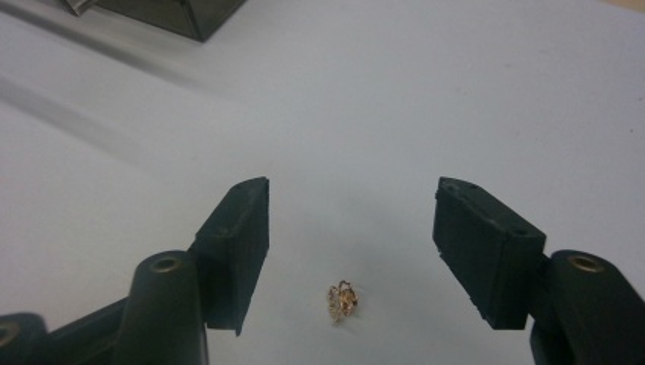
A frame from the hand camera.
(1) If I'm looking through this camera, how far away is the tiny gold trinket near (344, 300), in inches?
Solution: 6.2 inches
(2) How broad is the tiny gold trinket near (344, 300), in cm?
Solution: 1.7 centimeters
